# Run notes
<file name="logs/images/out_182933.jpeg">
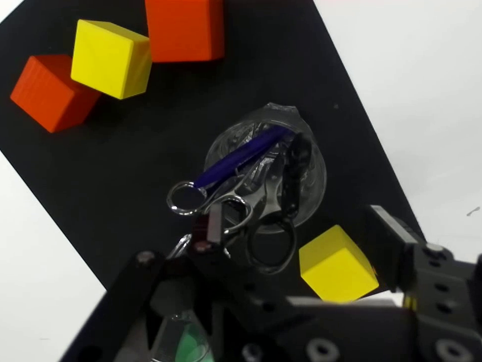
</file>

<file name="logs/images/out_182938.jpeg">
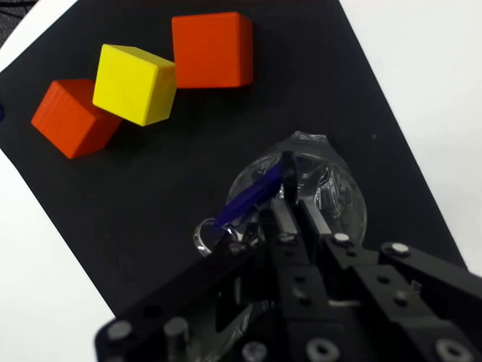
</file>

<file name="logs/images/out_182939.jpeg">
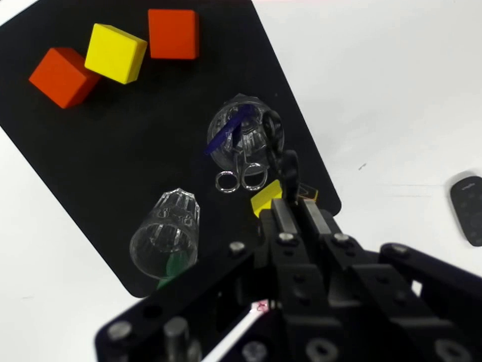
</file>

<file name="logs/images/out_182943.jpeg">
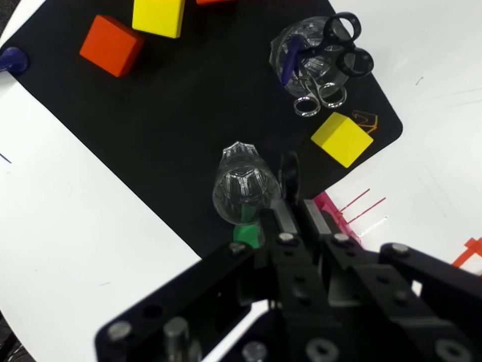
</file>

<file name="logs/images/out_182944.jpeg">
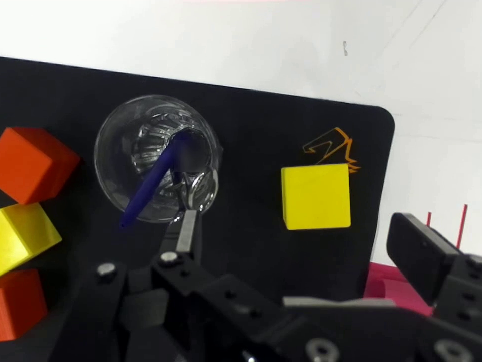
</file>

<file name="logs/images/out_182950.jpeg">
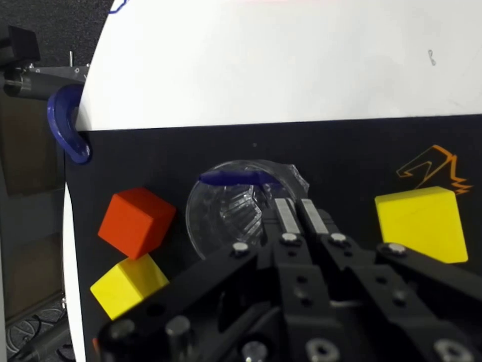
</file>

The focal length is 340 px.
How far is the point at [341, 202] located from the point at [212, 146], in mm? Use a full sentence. The 3D distance between the point at [341, 202] and the point at [212, 146] comes to 134 millimetres.
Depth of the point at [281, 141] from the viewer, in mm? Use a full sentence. In camera coordinates, the point at [281, 141] has a depth of 324 millimetres.
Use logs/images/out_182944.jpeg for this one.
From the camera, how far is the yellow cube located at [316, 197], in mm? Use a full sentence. The yellow cube located at [316, 197] has a depth from the camera of 273 millimetres.
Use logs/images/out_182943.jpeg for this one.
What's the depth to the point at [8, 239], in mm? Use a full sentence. The range from the camera to the point at [8, 239] is 536 millimetres.
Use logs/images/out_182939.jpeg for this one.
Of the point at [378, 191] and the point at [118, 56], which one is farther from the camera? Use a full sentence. As for the point at [118, 56] and the point at [378, 191], the farther away is the point at [378, 191].
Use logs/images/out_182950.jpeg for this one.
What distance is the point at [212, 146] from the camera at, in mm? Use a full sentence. Looking through the camera, the point at [212, 146] is about 345 millimetres away.
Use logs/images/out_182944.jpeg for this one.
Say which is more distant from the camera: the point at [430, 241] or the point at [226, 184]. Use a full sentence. Between the point at [430, 241] and the point at [226, 184], the greater distance from the camera belongs to the point at [226, 184].
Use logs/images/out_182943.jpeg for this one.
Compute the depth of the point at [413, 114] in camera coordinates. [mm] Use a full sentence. The distance between the camera and the point at [413, 114] comes out to 499 millimetres.
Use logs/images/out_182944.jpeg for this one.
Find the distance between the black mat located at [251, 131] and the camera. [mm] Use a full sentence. The camera is separated from the black mat located at [251, 131] by 322 millimetres.
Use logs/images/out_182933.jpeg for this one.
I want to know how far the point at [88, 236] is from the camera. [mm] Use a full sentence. The distance between the camera and the point at [88, 236] comes out to 416 millimetres.
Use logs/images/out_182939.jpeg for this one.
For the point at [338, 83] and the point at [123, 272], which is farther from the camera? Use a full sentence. Between the point at [338, 83] and the point at [123, 272], the object deeper in the scene is the point at [123, 272].
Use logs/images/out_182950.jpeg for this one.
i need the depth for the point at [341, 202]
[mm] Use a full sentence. From the lens, the point at [341, 202] is about 315 millimetres away.
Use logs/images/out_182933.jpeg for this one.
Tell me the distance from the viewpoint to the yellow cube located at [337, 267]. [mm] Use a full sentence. Looking through the camera, the yellow cube located at [337, 267] is about 310 millimetres away.
